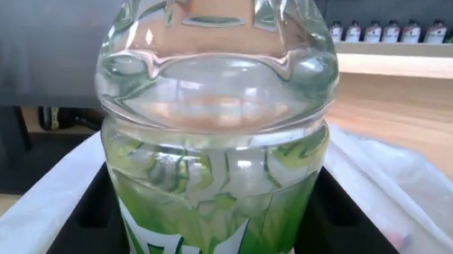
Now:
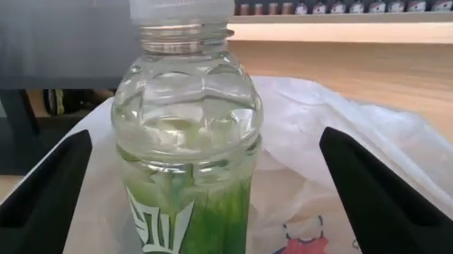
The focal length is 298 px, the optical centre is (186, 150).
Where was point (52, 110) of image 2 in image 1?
[46, 124]
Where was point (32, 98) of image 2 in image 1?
[26, 112]
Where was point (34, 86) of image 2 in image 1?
[28, 103]
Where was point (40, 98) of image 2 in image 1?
[34, 112]
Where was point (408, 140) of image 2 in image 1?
[408, 179]
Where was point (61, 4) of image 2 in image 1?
[59, 23]
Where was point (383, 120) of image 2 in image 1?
[382, 156]
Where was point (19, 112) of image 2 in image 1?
[12, 128]
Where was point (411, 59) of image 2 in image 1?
[409, 89]
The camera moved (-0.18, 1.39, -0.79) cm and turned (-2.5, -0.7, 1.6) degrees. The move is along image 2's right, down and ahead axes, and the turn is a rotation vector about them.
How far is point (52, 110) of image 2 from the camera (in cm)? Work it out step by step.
Same point in image 1: (46, 124)
Lens distortion: small
With the camera's turn undone = (46, 124) rotated by (2.5, 0.7, -1.6) degrees = (49, 115)
Disparity in y = 115 − 110 = 5 px, too small to triangulate
Depth ≈ 60.8 cm
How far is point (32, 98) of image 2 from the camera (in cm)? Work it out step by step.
Same point in image 1: (26, 112)
Lens distortion: small
With the camera's turn undone = (26, 112) rotated by (2.5, 0.7, -1.6) degrees = (29, 103)
Disparity in y = 103 − 98 = 5 px, too small to triangulate
Depth ≈ 57.7 cm
